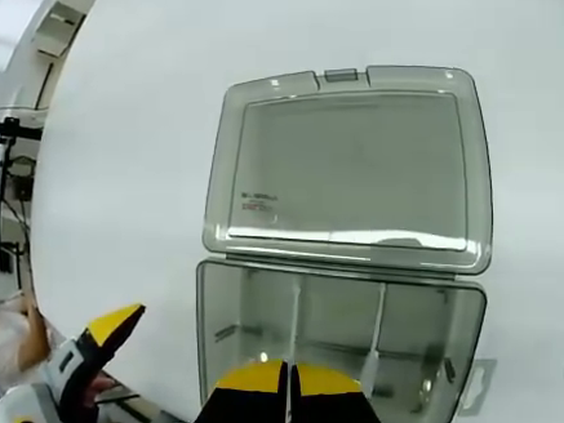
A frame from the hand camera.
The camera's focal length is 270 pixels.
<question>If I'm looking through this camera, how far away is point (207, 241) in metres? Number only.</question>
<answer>0.163</answer>
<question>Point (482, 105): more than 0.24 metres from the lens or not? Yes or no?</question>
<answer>no</answer>
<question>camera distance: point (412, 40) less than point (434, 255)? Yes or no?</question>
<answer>no</answer>
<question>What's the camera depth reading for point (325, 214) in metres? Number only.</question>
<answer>0.148</answer>
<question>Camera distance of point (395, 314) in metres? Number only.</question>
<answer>0.151</answer>
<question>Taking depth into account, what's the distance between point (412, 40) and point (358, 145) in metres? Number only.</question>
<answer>0.109</answer>
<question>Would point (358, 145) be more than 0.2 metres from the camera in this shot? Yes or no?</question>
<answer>no</answer>
